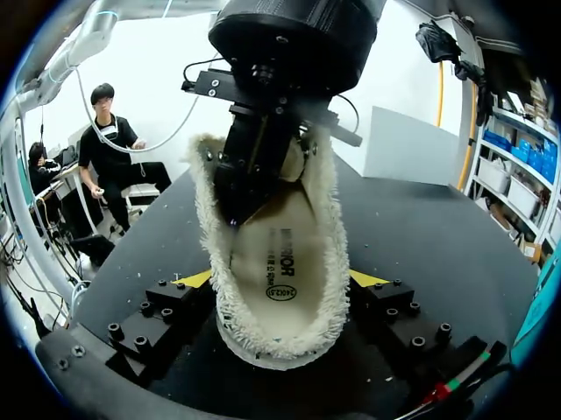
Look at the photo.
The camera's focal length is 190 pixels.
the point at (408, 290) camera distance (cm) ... 6.3
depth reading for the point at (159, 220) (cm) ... 19.2
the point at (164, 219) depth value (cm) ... 19.6
